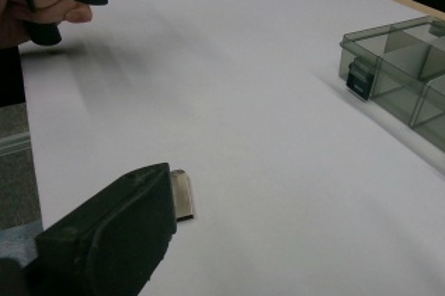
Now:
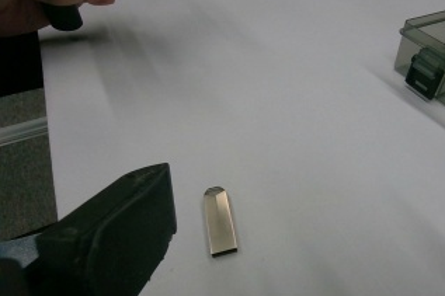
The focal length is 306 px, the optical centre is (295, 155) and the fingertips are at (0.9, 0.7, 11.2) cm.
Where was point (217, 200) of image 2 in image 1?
[178, 179]
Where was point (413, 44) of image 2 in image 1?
[350, 54]
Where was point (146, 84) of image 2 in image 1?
[120, 91]
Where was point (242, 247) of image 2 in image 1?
[198, 215]
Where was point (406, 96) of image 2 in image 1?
[347, 97]
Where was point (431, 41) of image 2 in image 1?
[364, 52]
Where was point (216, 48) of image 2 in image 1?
[184, 60]
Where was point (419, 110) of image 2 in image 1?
[356, 108]
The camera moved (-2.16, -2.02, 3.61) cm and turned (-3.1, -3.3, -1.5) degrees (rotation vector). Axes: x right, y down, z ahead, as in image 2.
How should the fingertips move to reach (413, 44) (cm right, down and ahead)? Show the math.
Match in image 1: (350, 54)
Lens distortion: small
With the camera's turn undone = (350, 54) rotated by (3.1, 3.3, 1.5) degrees = (373, 36)
Parallax in x = 373 - 413 = -40 px
Pixels from centre = 373 - 295 = 78 px
Depth = (focal length · move right - pixels from centre · move ahead) / parallax = (306 · (-2.16) - 78 · 3.61) / (-40) = (-660.96 - 281.58) / (-40) = -942.54 / (-40) = 23.6 cm
Right of the camera = (x - centre x) · depth / focal length = (413 - 295) · 23.6 / 306 = 9.1 cm
Down from the camera = (y - centre y) · depth / focal length = (44 - 155) · 23.6 / 306 = -8.6 cm
Offset = (right, down, depth) - fingertips = (9.1, -8.6, 23.6) - (0.9, 0.7, 11.2) = (8.2, -9.3, 12.4) cm
Between the fingers? no
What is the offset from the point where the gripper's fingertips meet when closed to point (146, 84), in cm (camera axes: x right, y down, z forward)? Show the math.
Match in image 1: (120, 91)
Lens distortion: small
With the camera's turn undone = (120, 91) rotated by (3.1, 3.3, 1.5) degrees = (142, 71)
Parallax in y = 71 - 84 = -13 px
Pixels from centre = 71 - 155 = -84 px
Depth = (focal length · move down - pixels from centre · move ahead) / parallax = (306 · (-2.02) - (-84) · 3.61) / (-13) = (-618.12 - (-303.24)) / (-13) = -314.88 / (-13) = 24.2 cm
Right of the camera = (x - centre x) · depth / focal length = (146 - 295) · 24.2 / 306 = -11.8 cm
Down from the camera = (y - centre y) · depth / focal length = (84 - 155) · 24.2 / 306 = -5.6 cm
Offset = (right, down, depth) - fingertips = (-11.8, -5.6, 24.2) - (0.9, 0.7, 11.2) = (-12.7, -6.3, 13.0) cm
Between the fingers? no
